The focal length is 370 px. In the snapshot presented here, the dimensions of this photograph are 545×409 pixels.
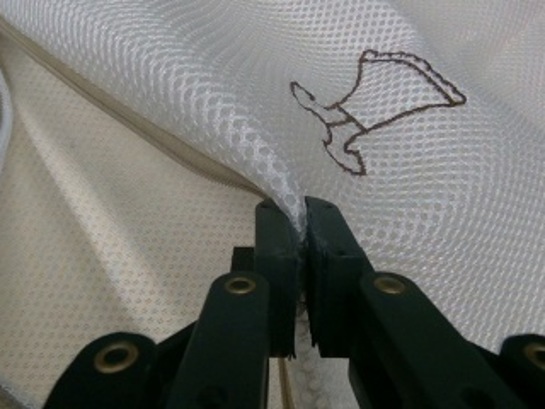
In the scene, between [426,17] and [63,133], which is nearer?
[63,133]

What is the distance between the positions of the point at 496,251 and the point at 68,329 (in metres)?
0.192

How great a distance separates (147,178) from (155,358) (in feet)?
0.435

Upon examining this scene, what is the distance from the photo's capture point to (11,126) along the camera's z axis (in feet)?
0.604

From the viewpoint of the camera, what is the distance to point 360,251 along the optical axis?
8.2cm

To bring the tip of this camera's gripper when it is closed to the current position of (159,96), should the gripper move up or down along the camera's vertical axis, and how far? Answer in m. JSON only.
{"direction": "up", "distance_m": 0.047}

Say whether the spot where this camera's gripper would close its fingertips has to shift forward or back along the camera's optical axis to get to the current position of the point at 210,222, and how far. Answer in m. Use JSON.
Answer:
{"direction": "forward", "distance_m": 0.060}

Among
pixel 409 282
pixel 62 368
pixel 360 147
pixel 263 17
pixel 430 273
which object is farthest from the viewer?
pixel 263 17

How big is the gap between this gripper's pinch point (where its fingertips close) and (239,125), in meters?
0.035

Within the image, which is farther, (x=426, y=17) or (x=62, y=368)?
(x=426, y=17)

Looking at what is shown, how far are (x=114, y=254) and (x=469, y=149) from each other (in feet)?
0.575

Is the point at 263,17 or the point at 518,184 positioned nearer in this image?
the point at 518,184

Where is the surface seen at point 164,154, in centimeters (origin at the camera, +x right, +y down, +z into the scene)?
(-5.5, -2.5, 18.5)

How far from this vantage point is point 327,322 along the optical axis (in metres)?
0.082

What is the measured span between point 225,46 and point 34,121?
0.105 metres

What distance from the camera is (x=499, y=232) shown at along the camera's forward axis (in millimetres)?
175

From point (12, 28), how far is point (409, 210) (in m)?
0.212

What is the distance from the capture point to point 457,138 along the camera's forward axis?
0.186 meters

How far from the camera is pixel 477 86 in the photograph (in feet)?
0.690

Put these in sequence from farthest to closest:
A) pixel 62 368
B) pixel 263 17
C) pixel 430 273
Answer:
1. pixel 263 17
2. pixel 430 273
3. pixel 62 368

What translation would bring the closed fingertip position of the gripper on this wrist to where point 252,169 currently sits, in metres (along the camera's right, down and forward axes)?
(-0.012, -0.017, 0.002)

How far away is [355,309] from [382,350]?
0.048 feet

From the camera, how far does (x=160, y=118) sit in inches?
5.73

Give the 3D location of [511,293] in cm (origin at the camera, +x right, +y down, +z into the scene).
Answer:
(10.9, 4.1, 17.2)

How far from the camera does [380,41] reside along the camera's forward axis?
0.212 meters

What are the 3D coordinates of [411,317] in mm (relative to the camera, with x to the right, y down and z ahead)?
(24, 20, 66)

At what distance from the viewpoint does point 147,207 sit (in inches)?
6.86
